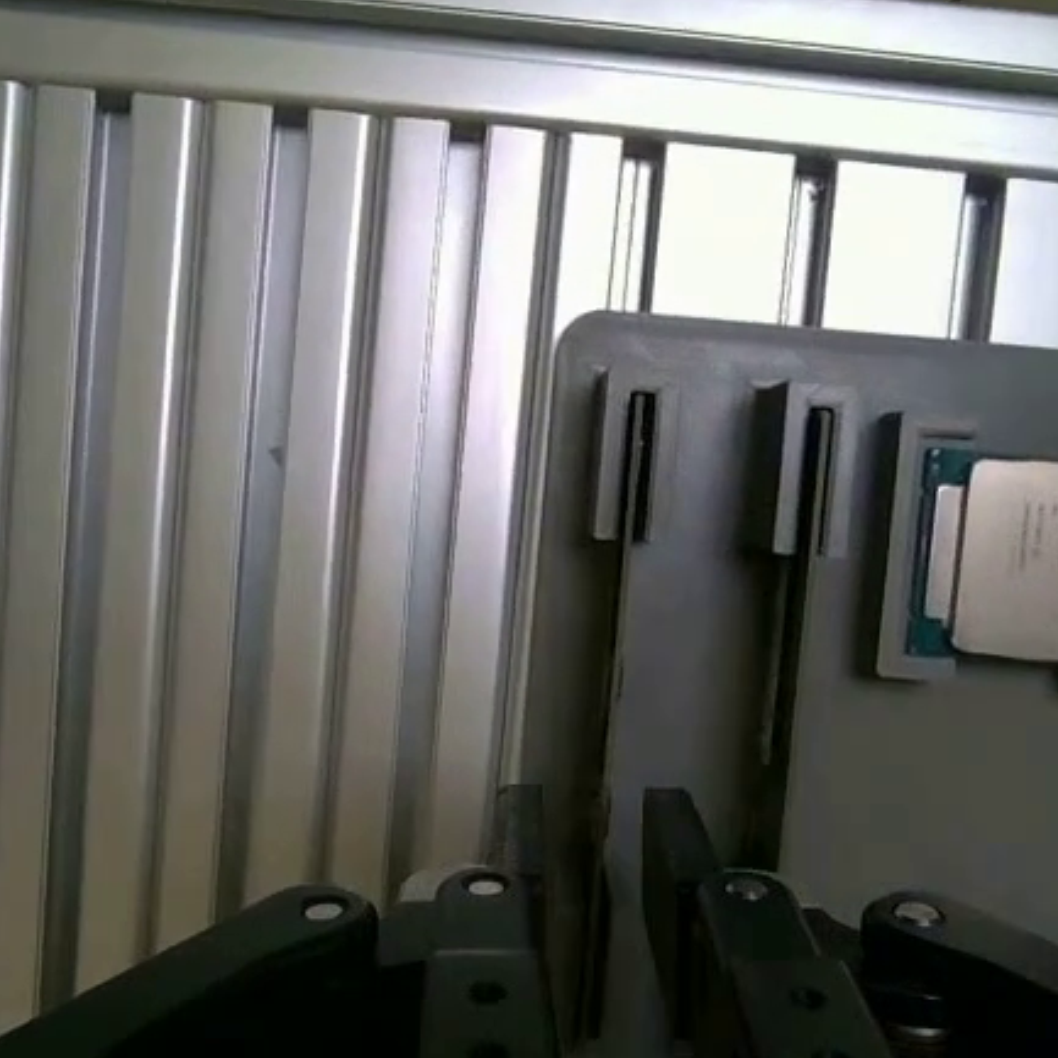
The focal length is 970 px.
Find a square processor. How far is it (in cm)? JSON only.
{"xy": [1037, 548], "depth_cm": 20.3}
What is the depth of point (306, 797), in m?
0.23
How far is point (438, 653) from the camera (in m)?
0.23
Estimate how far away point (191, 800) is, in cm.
22.4
